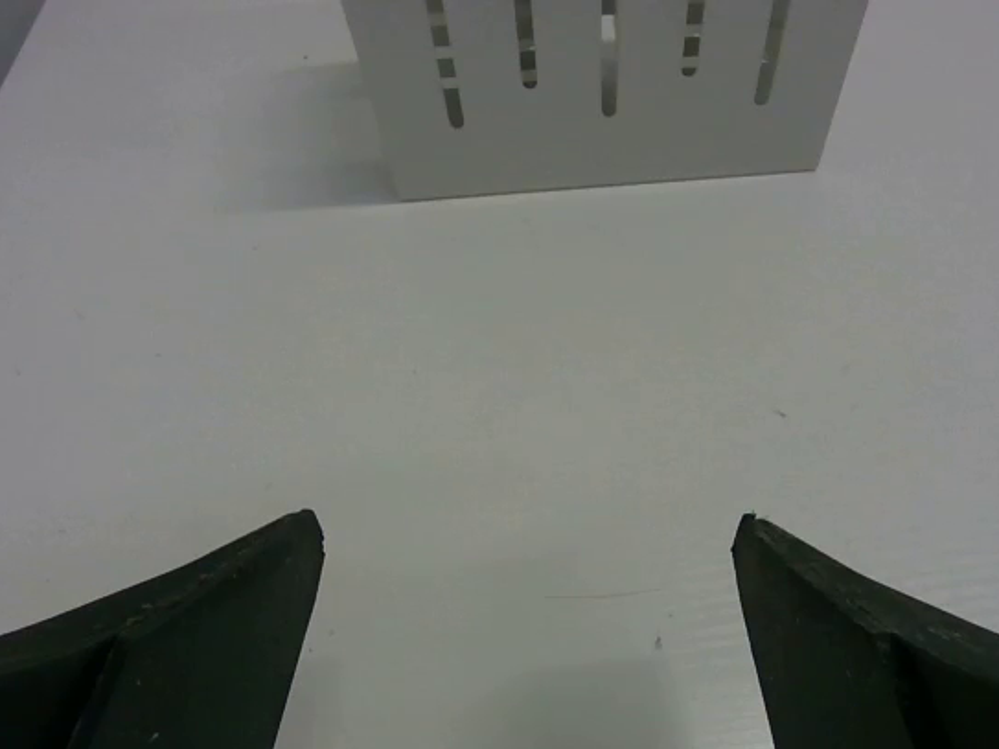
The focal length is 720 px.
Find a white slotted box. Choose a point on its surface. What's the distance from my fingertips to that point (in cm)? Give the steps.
Where the fingertips would meet: pixel (526, 532), depth ≈ 14.9 cm
White slotted box: pixel (501, 96), depth ≈ 28.2 cm
Ahead = object depth - fingertip depth = 28.2 - 14.9 = 13.3 cm
Right of the fingertips ≈ -1.6 cm
Down from the fingertips ≈ -15.4 cm
Total distance = √(ahead² + right² + down²) = √(13.3² + (-1.6)² + (-15.4)²) = 20.4 cm
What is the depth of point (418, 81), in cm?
27.5
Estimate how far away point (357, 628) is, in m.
0.222
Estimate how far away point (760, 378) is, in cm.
26.2
